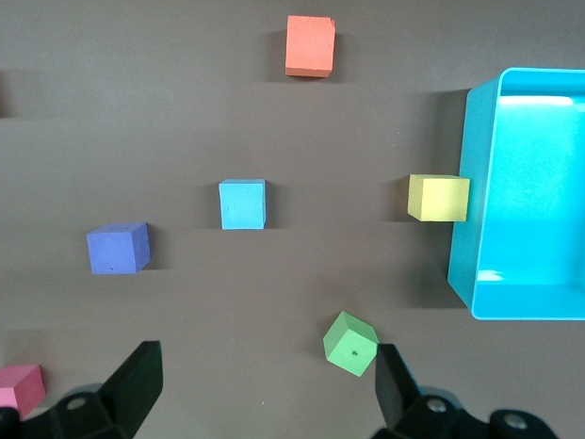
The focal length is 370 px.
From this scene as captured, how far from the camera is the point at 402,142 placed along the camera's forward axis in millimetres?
538

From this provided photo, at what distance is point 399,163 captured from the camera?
544 millimetres

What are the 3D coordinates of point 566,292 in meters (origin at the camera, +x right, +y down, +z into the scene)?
(0.428, 0.114, 0.559)

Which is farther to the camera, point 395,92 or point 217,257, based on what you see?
point 217,257

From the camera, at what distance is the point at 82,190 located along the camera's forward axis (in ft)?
1.79

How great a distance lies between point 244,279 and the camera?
57.9 cm

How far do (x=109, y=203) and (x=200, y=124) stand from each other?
182 millimetres

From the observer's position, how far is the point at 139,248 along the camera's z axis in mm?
530

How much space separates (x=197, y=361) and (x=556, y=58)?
720 mm

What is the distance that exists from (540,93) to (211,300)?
586 mm

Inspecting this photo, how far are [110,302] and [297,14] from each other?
519 millimetres

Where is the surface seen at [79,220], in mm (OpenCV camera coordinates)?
(-324, 2, 555)

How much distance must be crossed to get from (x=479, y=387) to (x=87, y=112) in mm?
772

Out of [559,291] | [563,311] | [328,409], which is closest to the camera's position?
[563,311]

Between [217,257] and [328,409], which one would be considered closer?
[217,257]

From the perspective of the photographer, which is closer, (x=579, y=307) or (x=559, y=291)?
(x=579, y=307)

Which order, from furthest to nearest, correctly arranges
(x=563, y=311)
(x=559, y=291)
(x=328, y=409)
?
(x=328, y=409)
(x=559, y=291)
(x=563, y=311)

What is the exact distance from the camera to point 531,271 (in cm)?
58.3

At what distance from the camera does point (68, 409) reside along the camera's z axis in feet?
0.34

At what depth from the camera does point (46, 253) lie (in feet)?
1.85

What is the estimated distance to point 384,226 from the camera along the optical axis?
1.851 ft

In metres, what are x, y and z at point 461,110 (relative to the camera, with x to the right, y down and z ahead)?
(0.247, -0.160, 0.529)

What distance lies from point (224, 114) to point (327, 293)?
317 millimetres
